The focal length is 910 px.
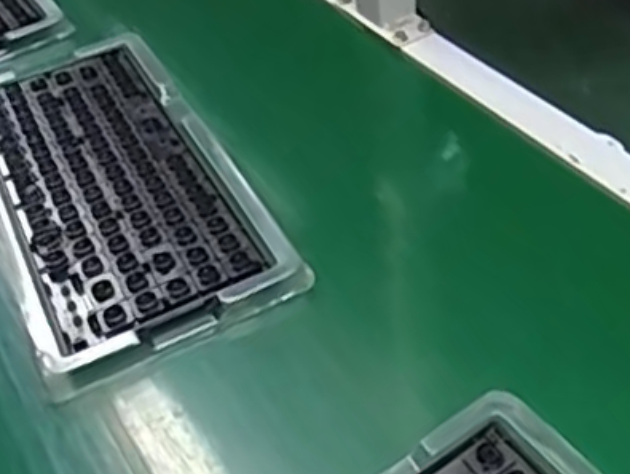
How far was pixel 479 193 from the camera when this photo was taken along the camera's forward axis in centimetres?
86.0

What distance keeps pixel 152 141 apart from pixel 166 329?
0.177m

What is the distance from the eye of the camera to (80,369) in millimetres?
513

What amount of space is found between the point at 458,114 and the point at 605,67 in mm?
178

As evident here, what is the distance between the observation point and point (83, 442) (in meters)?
0.486

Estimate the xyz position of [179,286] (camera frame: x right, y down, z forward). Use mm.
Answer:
(-79, 28, 549)

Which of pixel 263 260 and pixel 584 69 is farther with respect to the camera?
pixel 584 69

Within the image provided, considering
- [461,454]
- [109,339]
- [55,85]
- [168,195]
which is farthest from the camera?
[55,85]

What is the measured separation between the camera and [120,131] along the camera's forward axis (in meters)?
0.674

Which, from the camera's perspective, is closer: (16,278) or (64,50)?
(16,278)

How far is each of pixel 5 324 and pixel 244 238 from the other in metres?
0.147

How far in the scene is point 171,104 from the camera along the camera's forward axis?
0.707 meters

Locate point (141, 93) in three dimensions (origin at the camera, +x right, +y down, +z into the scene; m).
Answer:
(-0.134, -0.111, 0.709)

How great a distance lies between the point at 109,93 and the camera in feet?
2.342

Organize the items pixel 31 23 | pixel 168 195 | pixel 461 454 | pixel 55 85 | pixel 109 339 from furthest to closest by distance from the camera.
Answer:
pixel 31 23, pixel 55 85, pixel 168 195, pixel 109 339, pixel 461 454

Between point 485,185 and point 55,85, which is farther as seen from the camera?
point 485,185

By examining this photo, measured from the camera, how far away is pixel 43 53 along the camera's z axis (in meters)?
0.826

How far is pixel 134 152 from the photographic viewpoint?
0.652 metres

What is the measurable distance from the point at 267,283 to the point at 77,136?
0.222 metres

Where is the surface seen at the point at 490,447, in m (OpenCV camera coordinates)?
(0.083, 0.099, 0.438)

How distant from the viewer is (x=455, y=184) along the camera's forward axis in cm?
85.9

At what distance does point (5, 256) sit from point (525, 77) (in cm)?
37.6

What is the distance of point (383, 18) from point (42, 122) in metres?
0.283
